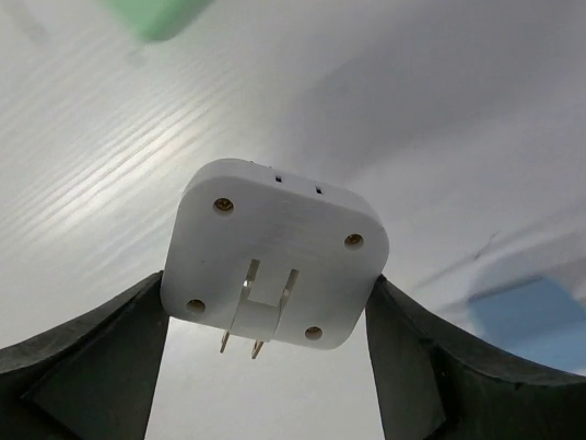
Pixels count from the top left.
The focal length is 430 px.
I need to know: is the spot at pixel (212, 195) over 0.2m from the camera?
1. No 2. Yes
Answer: 1
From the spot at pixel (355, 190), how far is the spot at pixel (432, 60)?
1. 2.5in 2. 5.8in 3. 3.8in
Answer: 1
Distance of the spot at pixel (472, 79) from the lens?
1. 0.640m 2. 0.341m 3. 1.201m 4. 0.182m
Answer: 4
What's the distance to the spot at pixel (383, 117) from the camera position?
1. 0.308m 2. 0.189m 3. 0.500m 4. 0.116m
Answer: 2
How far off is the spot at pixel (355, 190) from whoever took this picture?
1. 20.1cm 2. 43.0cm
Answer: 1
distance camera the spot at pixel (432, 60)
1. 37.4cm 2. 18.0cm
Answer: 2
